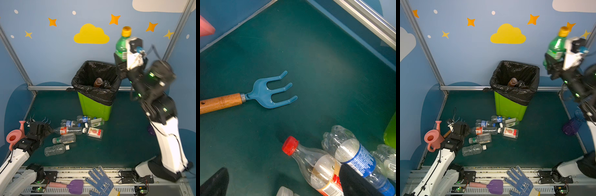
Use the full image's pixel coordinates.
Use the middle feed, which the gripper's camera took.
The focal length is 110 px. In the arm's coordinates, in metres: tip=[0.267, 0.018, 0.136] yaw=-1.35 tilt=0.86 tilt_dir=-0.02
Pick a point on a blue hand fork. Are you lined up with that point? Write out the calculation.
Blue hand fork: pixel (261, 94)
Where the gripper would land if lowered vertically: (262, 160)
Gap right in the image ≈ -0.011 m
Gap up in the image ≈ 0.120 m
Image right, in the arm's axes = (cos(yaw), sin(yaw)) = (cos(-1.35), sin(-1.35)) = (0.219, -0.976)
Image up, in the arm's axes = (-sin(yaw), cos(yaw)) = (0.976, 0.219)
Move = gap right * image right + gap up * image up = -0.011 * (0.219, -0.976) + 0.120 * (0.976, 0.219) = (0.115, 0.037) m
New position = tip + move = (0.267, 0.018) + (0.115, 0.037) = (0.382, 0.055) m
Length of the move = sqrt(0.115^2 + 0.037^2) = 0.121 m
Lined up (within 0.02 m)? 0.121 >= 0.02, so no
